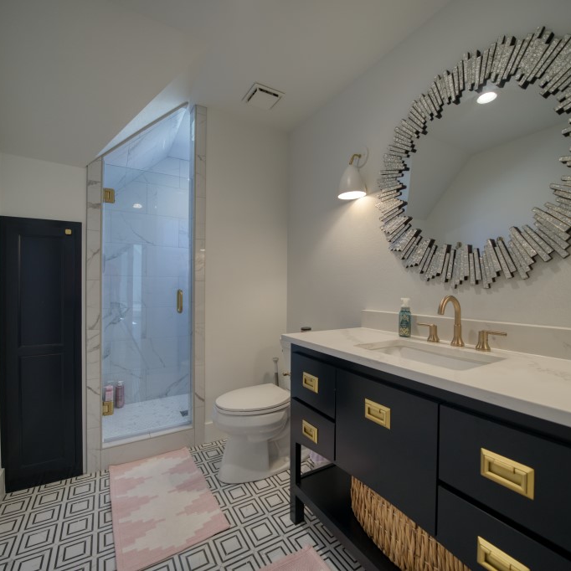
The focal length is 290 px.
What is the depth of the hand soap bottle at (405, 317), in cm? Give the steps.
Endpoints: (405, 297), (405, 337)
Real size ≈ 19.4 cm
Size in the image = 337 − 297 = 40 px
Depth = focal length × real size / size in the image = 290 × 19.4 / 40 = 140.7 cm
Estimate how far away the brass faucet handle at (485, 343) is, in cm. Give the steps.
Endpoints: (477, 336), (506, 336)
Real size ≈ 10.8 cm
Size in the image = 506 − 477 = 29 px
Depth = focal length × real size / size in the image = 290 × 10.8 / 29 = 108.0 cm
